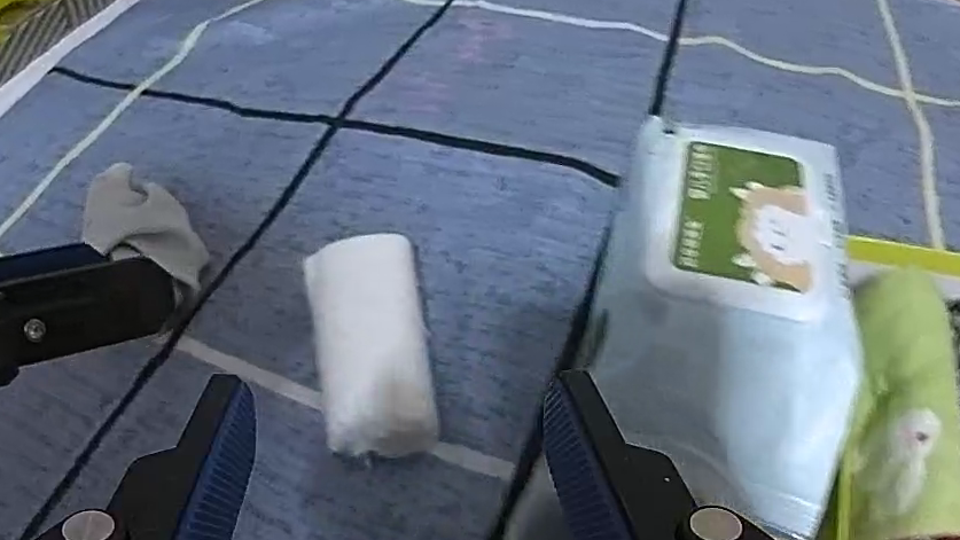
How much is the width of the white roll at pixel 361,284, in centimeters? 4.3 cm.
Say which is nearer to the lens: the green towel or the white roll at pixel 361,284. The green towel.
